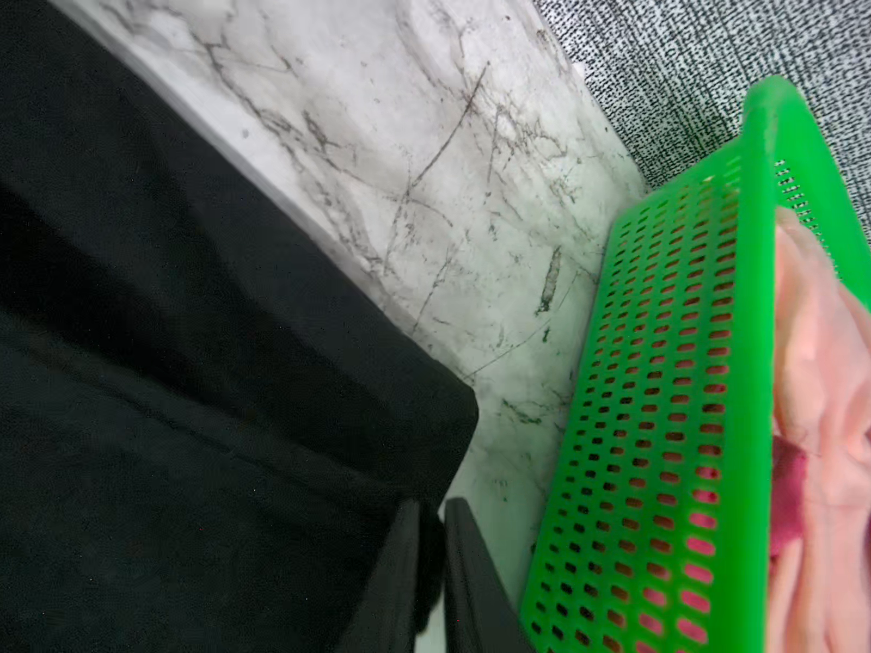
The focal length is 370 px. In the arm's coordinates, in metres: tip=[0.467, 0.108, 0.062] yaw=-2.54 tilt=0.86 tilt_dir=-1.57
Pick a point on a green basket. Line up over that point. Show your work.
Green basket: pixel (649, 565)
Where the gripper would land: (361, 487)
Gap right in the picture ≈ 0.082 m
Gap up in the picture ≈ -0.021 m
Picture right, in the arm's axes = (cos(yaw), sin(yaw)) = (cos(-2.54), sin(-2.54)) = (-0.824, -0.566)
Picture up, in the arm's axes = (-sin(yaw), cos(yaw)) = (0.566, -0.824)
Move = gap right · picture right + gap up · picture up = 0.082 · (-0.824, -0.566) + (-0.021) · (0.566, -0.824) = (-0.079, -0.029) m
New position = tip + move = (0.467, 0.108) + (-0.079, -0.029) = (0.388, 0.079) m
Length of the move = √((-0.079)² + (-0.029)²) = 0.084 m
Already lined up (within 0.02 m)? 0.084 ≥ 0.02, so no
